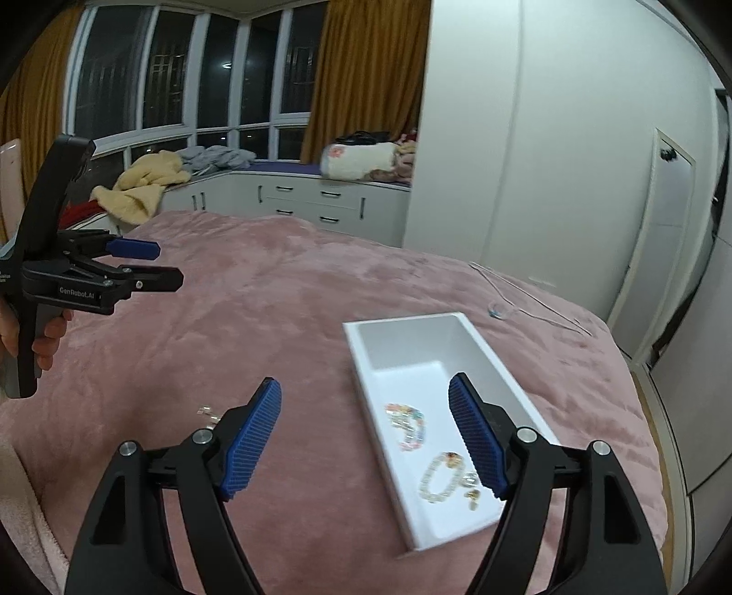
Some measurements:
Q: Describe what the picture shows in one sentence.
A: A gripper is held over a pink, fuzzy bed cover on which a white open container holds some beaded jewelry, with white cabinets and curtained windows in the background.
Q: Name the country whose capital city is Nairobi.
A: Kenya
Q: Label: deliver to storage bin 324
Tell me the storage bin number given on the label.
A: The storage bin number is 324.
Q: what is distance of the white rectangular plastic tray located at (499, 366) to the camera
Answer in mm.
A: 319 millimetres
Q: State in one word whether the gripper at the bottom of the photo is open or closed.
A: Open
